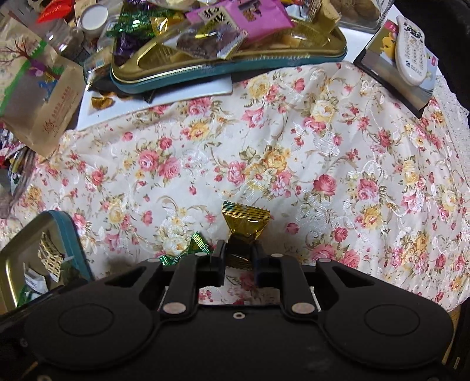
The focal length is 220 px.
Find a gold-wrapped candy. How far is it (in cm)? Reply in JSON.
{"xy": [245, 221], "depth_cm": 13.8}
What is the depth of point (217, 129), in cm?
23.6
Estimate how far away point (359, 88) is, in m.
0.22
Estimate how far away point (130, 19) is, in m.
0.18
